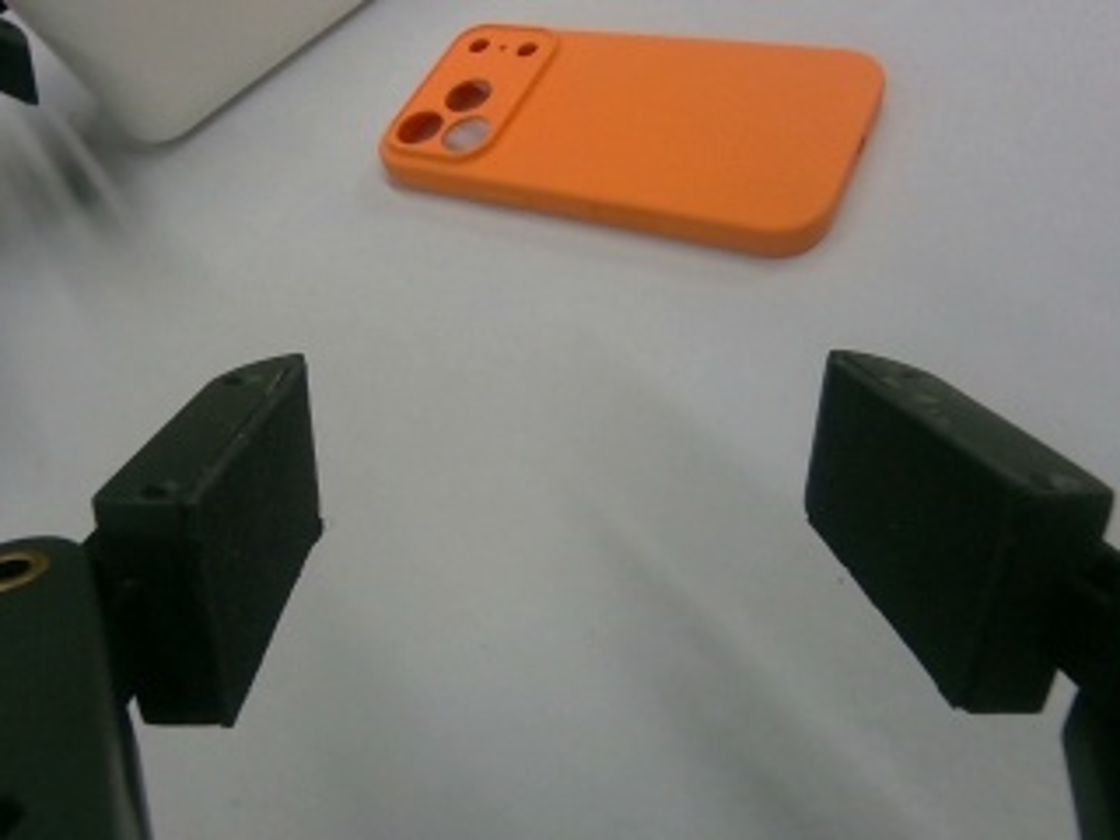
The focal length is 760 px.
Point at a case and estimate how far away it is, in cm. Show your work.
Pixel: (645, 113)
Edge pixels: (392, 121), (859, 157)
Span in the image = sqrt((859 - 392)^2 + (157 - 121)^2) = 468 px
True span: about 15.0 cm
Depth = focal length * true span / span in the image = 760 * 15.0 / 468 = 24.4 cm
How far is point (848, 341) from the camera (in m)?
0.188
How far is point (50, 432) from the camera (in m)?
0.252
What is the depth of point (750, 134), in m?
0.218
